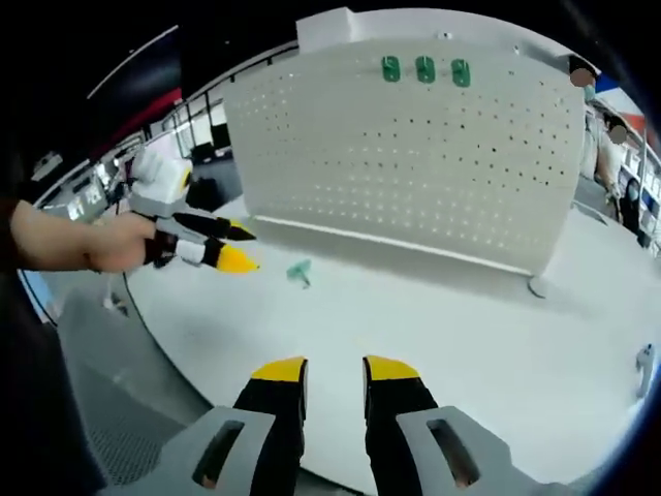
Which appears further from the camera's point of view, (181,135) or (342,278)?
(181,135)

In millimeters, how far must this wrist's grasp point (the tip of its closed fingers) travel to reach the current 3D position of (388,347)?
138

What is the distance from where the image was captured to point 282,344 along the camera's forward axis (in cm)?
26.0

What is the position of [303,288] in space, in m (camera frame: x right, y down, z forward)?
(-0.049, 0.052, 0.340)

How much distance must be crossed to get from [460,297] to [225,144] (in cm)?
306.3

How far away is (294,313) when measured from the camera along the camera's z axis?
11.85 inches

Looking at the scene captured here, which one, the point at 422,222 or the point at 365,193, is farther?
the point at 365,193

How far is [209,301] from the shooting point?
1.089 ft

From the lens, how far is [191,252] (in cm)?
20.6

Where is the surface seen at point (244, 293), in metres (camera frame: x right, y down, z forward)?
(-0.151, 0.064, 0.341)

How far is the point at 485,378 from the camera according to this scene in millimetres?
180

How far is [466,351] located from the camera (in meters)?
0.216

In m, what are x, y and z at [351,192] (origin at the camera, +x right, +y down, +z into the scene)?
(0.032, -0.116, 0.391)

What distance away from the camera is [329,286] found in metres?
0.337

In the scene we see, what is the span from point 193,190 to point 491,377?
10.296 ft

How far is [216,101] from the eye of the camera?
135.09 inches

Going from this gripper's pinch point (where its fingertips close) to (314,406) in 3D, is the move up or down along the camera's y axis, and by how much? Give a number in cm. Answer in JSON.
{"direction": "down", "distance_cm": 10.4}

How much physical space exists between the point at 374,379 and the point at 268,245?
41.0cm

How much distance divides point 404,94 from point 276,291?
14.33 inches

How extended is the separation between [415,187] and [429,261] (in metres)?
0.130

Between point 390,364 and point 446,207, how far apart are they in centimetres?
30.6

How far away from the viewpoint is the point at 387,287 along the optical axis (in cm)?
32.2

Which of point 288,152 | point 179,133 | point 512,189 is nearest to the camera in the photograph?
point 512,189

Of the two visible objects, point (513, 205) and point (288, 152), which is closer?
point (513, 205)

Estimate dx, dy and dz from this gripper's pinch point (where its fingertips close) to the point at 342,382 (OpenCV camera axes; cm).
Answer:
(-0.3, 8.4, 8.5)

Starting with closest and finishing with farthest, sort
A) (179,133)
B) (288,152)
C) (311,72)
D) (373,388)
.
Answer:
(373,388) → (311,72) → (288,152) → (179,133)

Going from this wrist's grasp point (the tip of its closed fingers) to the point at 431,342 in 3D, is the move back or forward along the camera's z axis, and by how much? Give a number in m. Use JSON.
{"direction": "forward", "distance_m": 0.110}
